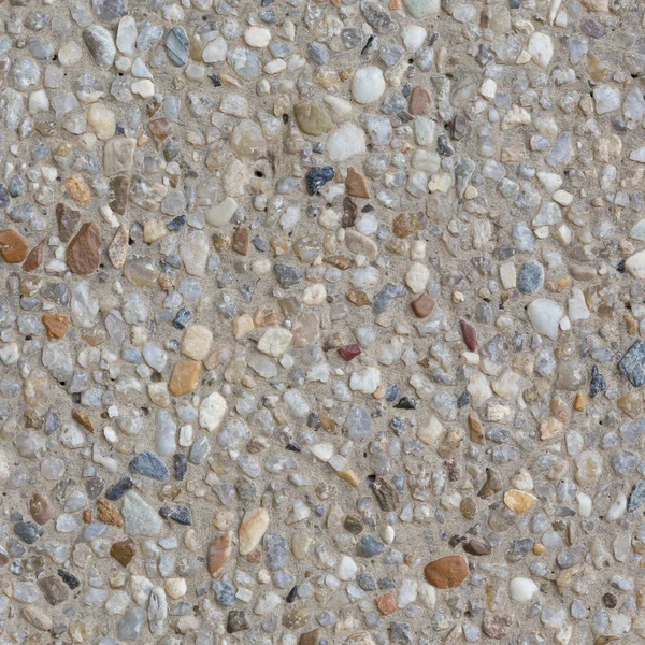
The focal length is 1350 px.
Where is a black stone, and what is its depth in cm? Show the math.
Pixel: (149, 467)
Edge pixels: (132, 459), (169, 475)
Size in the image = sqrt((169 - 132)^2 + (475 - 459)^2) = 40 px
True size: about 1.2 cm
Depth = focal length * true size / size in the image = 1350 * 1.2 / 40 = 40.5 cm
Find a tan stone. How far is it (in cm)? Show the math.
Pixel: (85, 249)
Edge pixels: (79, 273), (92, 221)
Size in the image = sqrt((92 - 79)^2 + (273 - 221)^2) = 54 px
True size: about 1.6 cm
Depth = focal length * true size / size in the image = 1350 * 1.6 / 54 = 40.0 cm
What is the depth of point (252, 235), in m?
0.423
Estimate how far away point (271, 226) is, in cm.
42.3
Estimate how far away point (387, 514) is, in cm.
42.6
